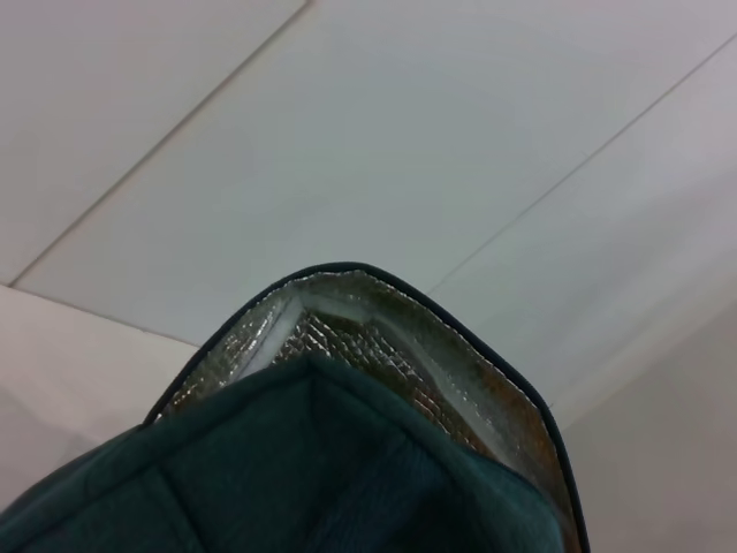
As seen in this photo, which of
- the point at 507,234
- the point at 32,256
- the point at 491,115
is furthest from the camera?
the point at 507,234

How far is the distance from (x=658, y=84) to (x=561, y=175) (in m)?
0.11

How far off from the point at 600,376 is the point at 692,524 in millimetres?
424

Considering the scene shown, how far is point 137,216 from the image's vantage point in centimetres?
42.1

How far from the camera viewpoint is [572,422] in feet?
5.26

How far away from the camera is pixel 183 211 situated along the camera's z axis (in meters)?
0.44

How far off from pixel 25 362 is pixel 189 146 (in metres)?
0.15

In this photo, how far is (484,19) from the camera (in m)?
0.45

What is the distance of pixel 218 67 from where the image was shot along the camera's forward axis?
369 mm

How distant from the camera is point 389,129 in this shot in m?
0.48

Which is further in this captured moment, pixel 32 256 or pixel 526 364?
pixel 526 364

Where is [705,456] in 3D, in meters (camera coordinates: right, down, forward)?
(0.742, 0.382, 1.528)

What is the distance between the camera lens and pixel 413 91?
1.515 ft

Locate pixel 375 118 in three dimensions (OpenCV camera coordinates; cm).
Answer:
(1.0, -10.7, 46.3)

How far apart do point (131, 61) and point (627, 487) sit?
59.94 inches

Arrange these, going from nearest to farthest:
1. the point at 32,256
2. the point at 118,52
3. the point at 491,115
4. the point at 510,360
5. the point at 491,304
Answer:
the point at 118,52 → the point at 32,256 → the point at 491,115 → the point at 491,304 → the point at 510,360

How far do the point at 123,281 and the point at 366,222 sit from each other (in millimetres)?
189

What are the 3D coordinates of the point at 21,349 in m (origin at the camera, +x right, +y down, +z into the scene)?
(-0.183, 0.038, 0.383)

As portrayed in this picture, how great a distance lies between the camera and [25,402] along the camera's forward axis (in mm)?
357

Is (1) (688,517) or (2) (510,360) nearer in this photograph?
(2) (510,360)

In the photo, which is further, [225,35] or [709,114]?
[709,114]

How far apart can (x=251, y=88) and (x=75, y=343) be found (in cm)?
18.9

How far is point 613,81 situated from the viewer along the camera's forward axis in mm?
582
